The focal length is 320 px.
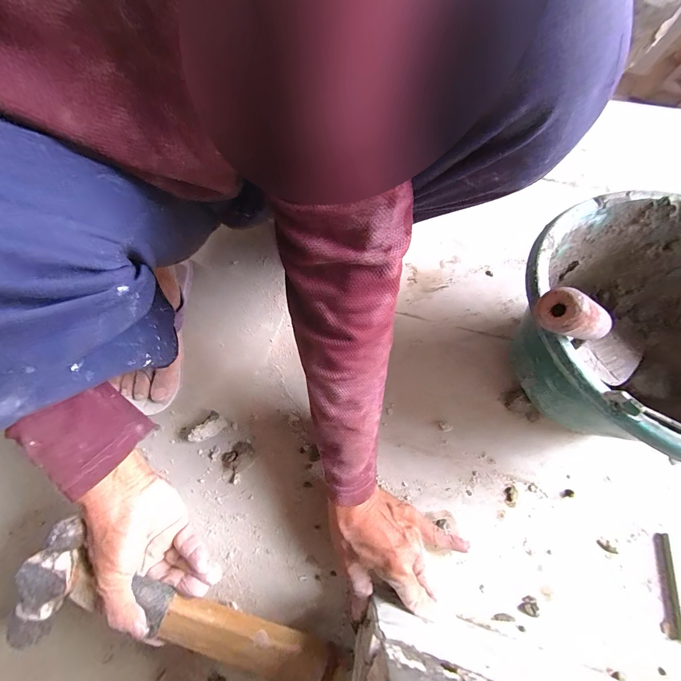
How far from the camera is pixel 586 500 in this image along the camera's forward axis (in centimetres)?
37.7

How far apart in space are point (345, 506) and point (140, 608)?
0.624 feet

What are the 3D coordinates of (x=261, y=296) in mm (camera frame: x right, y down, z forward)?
(-123, -69, 504)

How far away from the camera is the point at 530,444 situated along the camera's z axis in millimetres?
405

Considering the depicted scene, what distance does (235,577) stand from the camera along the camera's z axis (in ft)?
1.164

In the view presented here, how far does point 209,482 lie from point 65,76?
0.385m

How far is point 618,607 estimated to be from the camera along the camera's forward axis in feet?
1.106

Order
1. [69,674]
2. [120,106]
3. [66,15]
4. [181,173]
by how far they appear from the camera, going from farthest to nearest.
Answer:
[69,674] > [181,173] > [120,106] > [66,15]

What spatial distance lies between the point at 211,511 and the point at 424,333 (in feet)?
1.172

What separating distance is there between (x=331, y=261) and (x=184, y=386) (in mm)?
322

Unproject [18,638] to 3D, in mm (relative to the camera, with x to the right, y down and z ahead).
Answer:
(-268, 248, 270)

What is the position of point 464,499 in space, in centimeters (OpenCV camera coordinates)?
(14.6, 18.7, 38.3)

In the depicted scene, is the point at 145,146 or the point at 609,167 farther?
the point at 609,167

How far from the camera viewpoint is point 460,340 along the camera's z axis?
1.542 feet

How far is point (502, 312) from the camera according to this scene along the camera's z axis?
492 mm

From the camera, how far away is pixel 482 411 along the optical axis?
42.5 cm

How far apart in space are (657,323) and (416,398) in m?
0.303

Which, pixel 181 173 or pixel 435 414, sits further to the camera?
pixel 435 414

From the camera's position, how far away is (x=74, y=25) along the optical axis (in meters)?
0.143

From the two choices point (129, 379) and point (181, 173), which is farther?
point (129, 379)

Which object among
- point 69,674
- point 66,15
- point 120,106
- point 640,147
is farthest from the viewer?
point 640,147

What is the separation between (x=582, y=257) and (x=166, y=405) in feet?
1.811

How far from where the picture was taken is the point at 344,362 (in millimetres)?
260
